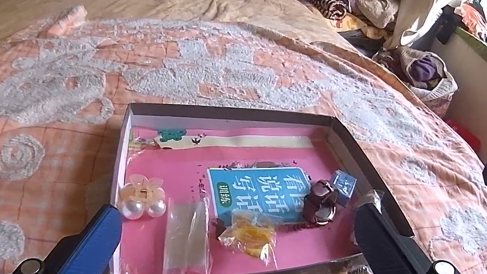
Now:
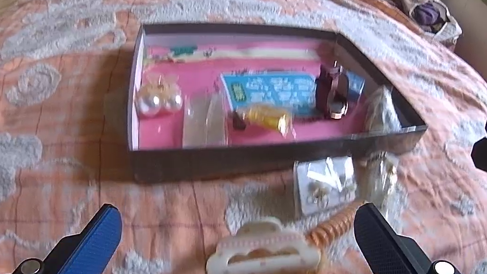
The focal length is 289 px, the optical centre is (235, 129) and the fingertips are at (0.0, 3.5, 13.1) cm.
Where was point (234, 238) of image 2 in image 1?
out of view
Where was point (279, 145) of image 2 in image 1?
[259, 273]
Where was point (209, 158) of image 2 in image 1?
out of view
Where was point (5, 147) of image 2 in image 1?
out of view
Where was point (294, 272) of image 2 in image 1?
out of view
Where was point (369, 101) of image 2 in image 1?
[357, 207]
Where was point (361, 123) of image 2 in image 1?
[347, 229]
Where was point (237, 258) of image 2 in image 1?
out of view
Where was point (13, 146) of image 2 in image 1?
out of view
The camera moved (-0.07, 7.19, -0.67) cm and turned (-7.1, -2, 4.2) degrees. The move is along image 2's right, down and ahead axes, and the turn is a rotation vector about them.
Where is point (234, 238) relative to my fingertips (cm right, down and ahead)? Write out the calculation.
In image 1: out of view, so can't triangulate
Depth: about 18.2 cm
Right of the camera: about -0.1 cm
Down from the camera: about 7.2 cm
From the fingertips = (right, down, depth) - fingertips = (-0.1, 7.2, 18.2) - (0.0, 3.5, 13.1) = (-0.1, 3.7, 5.1) cm
Would closing now pinch that exact spot? no
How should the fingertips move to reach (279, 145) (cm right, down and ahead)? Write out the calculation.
In image 1: (259, 273)
Lens distortion: too large to triangulate
Depth: about 21.9 cm
Right of the camera = (x - centre x) * depth / focal length = (279 - 235) * 21.9 / 289 = 3.3 cm
Down from the camera = (y - centre y) * depth / focal length = (145 - 129) * 21.9 / 289 = 1.2 cm
From the fingertips = (right, down, depth) - fingertips = (3.3, 1.2, 21.9) - (0.0, 3.5, 13.1) = (3.3, -2.3, 8.8) cm
Would closing now pinch that exact spot? no
